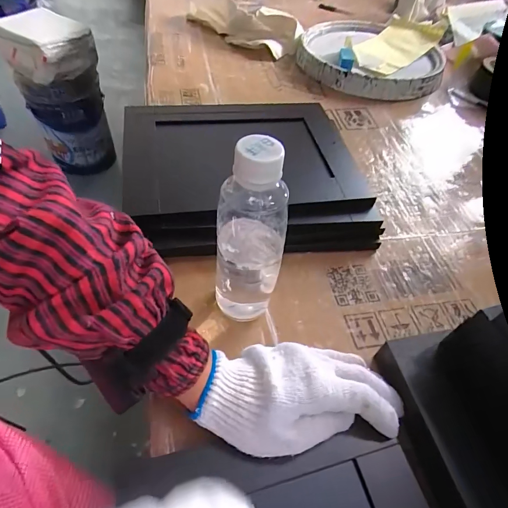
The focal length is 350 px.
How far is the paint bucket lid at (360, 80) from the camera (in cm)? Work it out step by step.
Edge pixels: (297, 45), (443, 74)
Actual size ≈ 29.1 cm
Apparent size = √((443 - 297)² + (74 - 45)²) = 149 px
Depth = focal length · actual size / apparent size = 350 · 29.1 / 149 = 68.4 cm
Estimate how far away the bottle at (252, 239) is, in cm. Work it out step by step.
Edge pixels: (257, 134), (246, 321)
Actual size ≈ 15.7 cm
Apparent size = √((257 - 246)² + (321 - 134)²) = 187 px
Depth = focal length · actual size / apparent size = 350 · 15.7 / 187 = 29.4 cm
